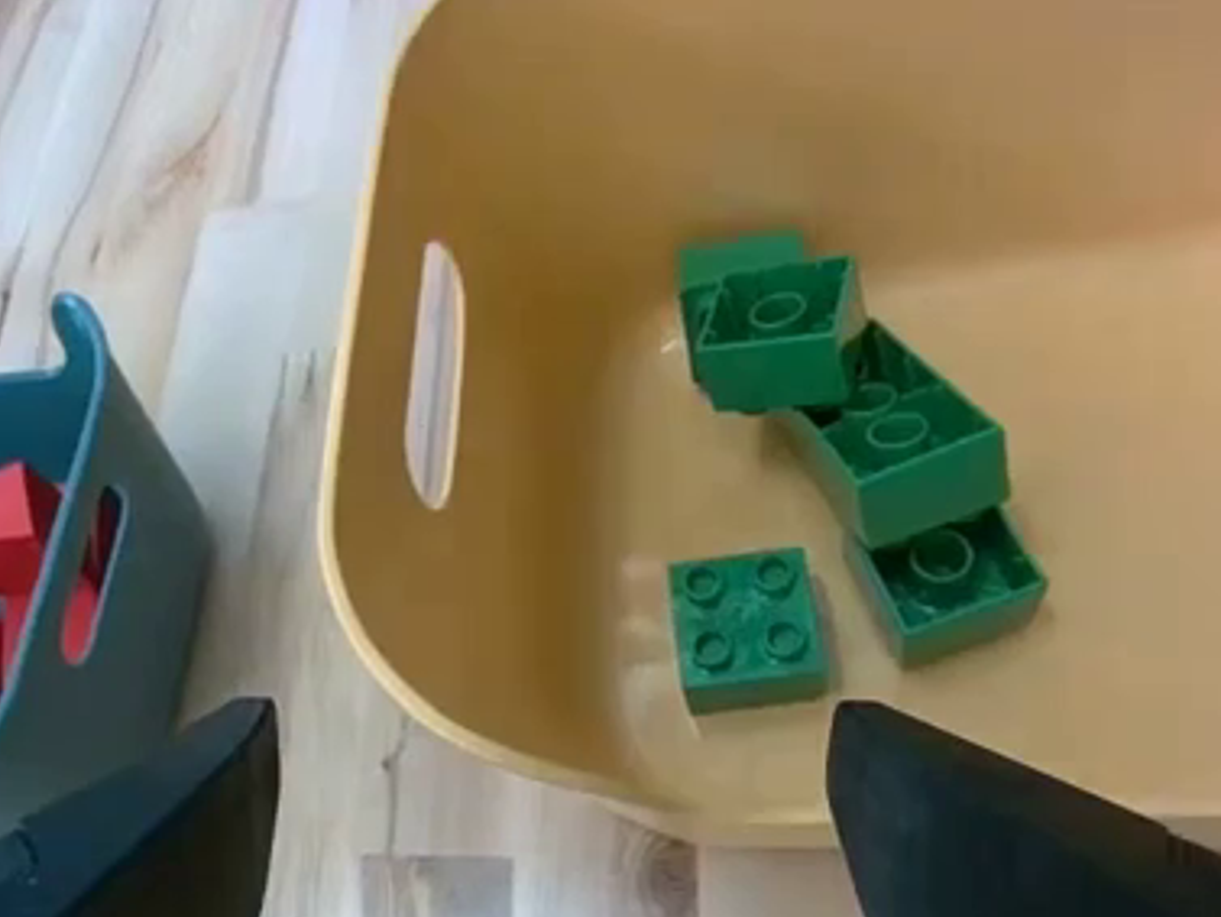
(1) 2cm wide hole, the green block at [753, 649] pass or not
Yes or no?
Solution: No
(2) Between the green block at [753, 649] and the yellow tray at [1148, 183], how far is it?
Solution: 15.6cm
